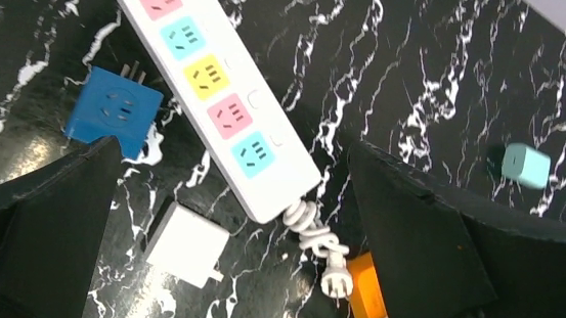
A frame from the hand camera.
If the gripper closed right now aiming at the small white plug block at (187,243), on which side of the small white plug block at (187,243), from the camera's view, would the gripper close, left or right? right
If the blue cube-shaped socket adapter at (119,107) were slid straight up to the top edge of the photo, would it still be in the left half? yes
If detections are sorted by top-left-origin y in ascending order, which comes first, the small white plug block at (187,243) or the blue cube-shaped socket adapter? the blue cube-shaped socket adapter
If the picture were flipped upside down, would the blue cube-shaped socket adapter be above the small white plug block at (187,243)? no
